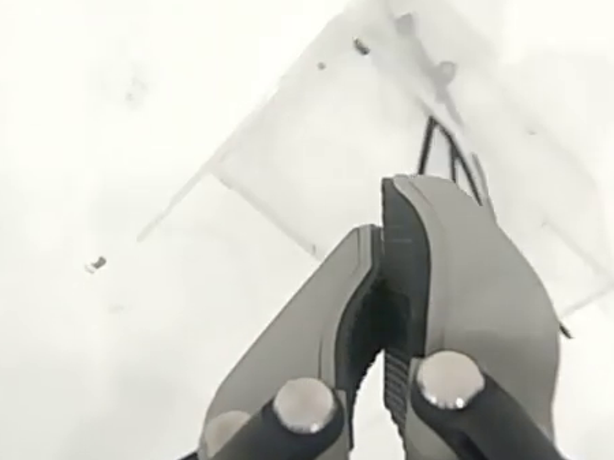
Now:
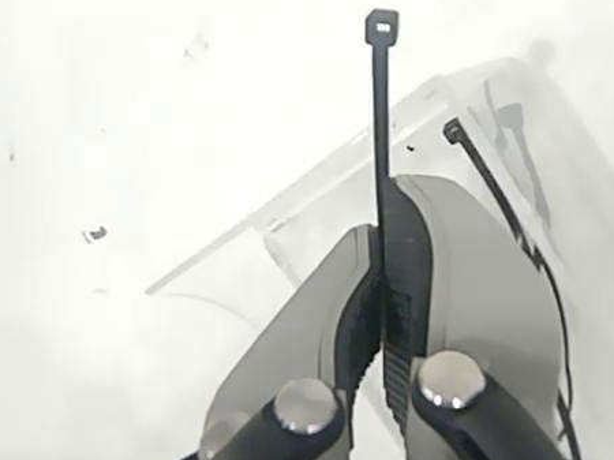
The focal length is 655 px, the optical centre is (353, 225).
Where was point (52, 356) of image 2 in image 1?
[88, 374]
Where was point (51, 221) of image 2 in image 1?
[48, 266]
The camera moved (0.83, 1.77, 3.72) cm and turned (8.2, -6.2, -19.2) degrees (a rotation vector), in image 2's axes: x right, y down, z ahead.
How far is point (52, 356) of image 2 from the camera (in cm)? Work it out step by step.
Same point in image 1: (88, 374)
Lens distortion: too large to triangulate
Estimated depth ≈ 24.8 cm
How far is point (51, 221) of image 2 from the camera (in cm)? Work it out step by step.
Same point in image 1: (48, 266)
Lens distortion: too large to triangulate
Estimated depth ≈ 22.3 cm
